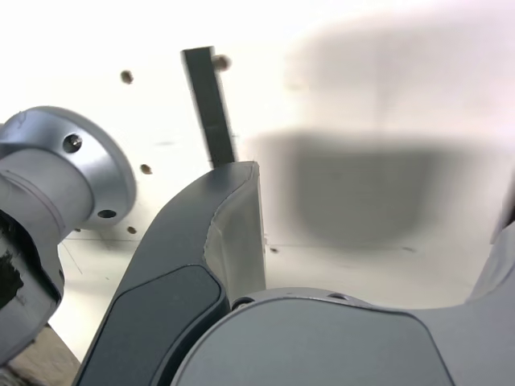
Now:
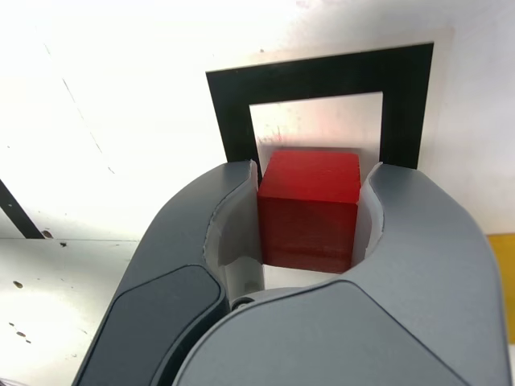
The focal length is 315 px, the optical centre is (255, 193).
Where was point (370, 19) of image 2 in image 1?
out of view
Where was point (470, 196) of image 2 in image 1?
out of view
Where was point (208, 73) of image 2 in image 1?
out of view
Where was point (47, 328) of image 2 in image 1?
hidden
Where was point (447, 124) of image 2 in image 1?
out of view
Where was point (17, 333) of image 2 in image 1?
hidden
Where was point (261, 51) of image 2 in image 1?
out of view
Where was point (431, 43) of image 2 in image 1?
out of view
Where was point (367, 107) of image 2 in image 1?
out of view
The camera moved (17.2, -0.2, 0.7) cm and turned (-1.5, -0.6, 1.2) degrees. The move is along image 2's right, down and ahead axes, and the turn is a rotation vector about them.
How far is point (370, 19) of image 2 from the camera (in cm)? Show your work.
In image 1: out of view, so can't triangulate
Depth ≈ 12.3 cm
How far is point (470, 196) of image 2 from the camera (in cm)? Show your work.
In image 1: out of view, so can't triangulate
Depth ≈ 15.9 cm
